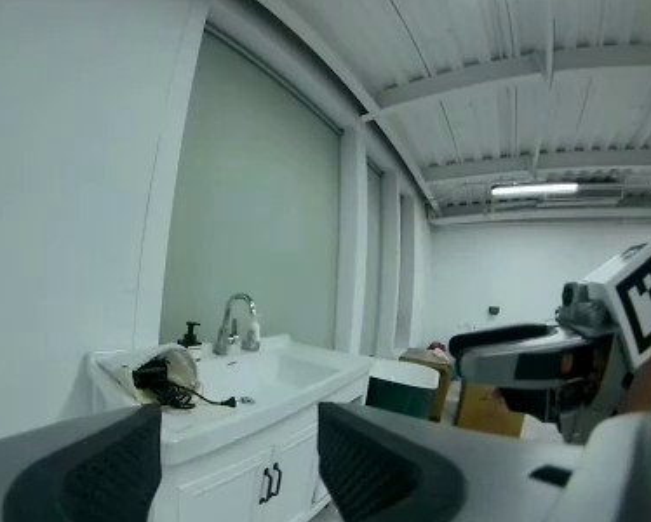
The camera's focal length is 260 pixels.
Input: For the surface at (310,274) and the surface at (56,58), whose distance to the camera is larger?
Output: the surface at (310,274)
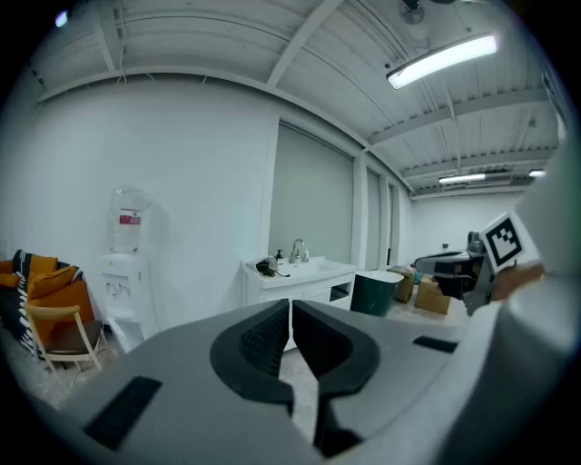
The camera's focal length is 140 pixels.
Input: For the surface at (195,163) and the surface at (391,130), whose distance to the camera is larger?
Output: the surface at (391,130)
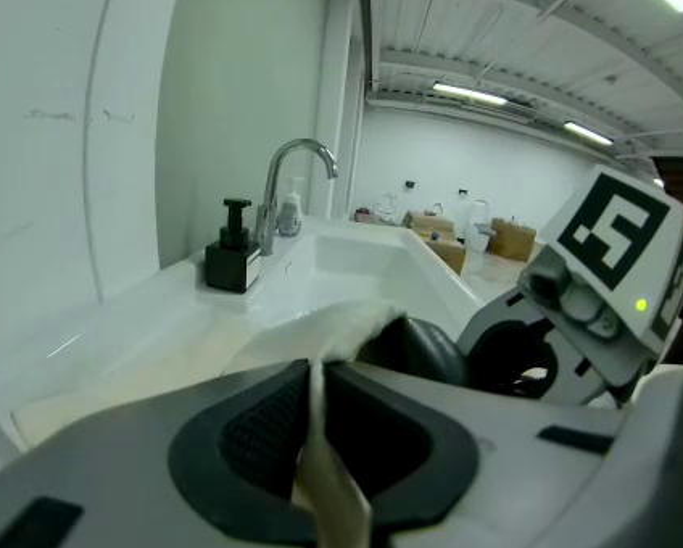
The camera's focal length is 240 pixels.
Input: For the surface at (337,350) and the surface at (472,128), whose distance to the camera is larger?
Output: the surface at (472,128)
